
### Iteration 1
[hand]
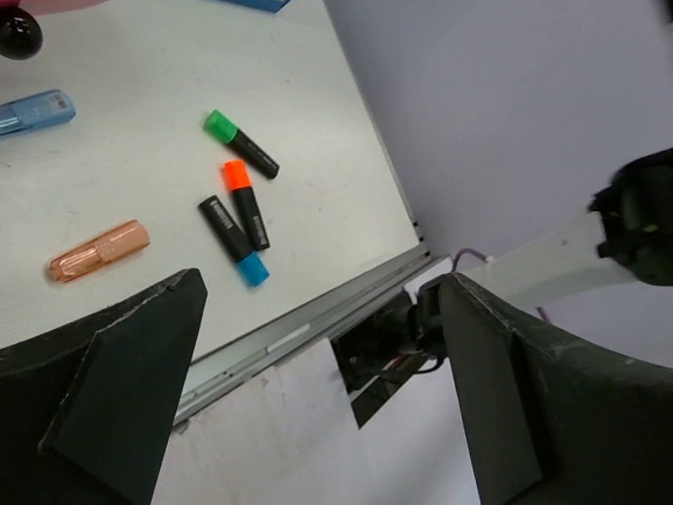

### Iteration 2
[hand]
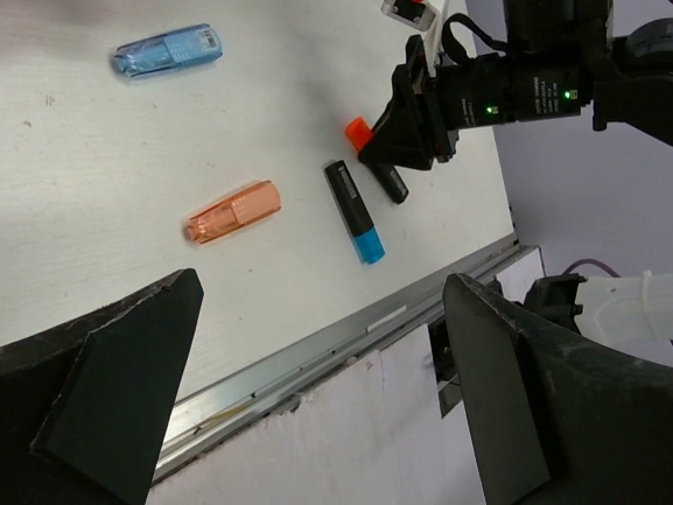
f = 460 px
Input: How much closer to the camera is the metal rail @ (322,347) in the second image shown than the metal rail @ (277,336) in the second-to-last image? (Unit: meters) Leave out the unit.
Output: 0.094
